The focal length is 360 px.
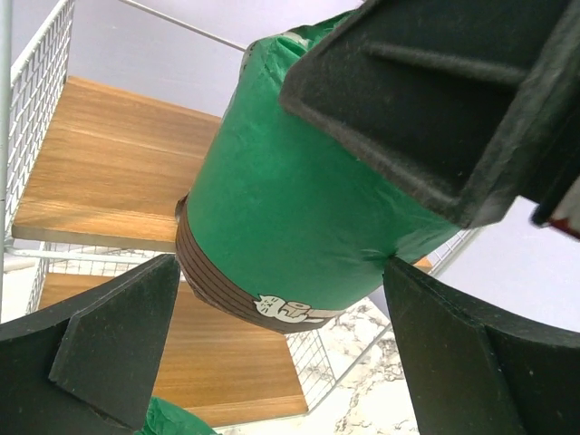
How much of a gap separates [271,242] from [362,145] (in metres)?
0.060

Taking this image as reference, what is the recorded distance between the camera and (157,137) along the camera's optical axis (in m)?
0.274

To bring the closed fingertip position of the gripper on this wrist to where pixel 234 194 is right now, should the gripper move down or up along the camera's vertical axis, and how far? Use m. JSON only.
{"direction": "up", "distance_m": 0.029}

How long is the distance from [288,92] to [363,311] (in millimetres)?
569

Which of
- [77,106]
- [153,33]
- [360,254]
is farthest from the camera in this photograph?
[153,33]

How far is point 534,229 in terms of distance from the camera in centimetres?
48.7

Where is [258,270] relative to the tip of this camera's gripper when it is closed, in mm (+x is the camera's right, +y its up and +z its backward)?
(-7, -1, 7)

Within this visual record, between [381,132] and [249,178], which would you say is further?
[249,178]

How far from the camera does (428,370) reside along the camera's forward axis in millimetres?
100

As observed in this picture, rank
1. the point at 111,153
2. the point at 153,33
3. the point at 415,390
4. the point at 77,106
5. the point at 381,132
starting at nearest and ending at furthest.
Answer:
the point at 381,132 → the point at 415,390 → the point at 111,153 → the point at 77,106 → the point at 153,33

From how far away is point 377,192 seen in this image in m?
0.113

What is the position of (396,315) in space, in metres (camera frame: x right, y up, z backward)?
(0.038, -0.034, -0.129)

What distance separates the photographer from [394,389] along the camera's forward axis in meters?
0.522

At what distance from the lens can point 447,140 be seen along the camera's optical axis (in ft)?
0.236

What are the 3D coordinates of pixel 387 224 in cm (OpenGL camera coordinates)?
(3.2, -0.1, -12.0)

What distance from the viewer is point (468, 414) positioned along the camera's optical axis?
0.078m

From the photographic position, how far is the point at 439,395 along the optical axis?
0.301 feet

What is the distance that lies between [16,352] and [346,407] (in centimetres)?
47.1

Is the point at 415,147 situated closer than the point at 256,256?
Yes

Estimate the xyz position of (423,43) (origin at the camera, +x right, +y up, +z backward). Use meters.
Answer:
(0.028, 0.038, -0.075)

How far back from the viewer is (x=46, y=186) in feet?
0.613

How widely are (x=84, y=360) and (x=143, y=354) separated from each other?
0.034 metres

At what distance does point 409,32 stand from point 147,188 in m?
0.185

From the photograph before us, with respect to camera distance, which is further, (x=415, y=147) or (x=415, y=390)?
(x=415, y=390)

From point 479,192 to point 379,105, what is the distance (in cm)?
3.5

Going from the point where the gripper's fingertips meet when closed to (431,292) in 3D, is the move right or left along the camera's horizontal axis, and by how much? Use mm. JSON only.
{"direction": "right", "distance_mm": 46}

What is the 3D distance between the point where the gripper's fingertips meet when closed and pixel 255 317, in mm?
25
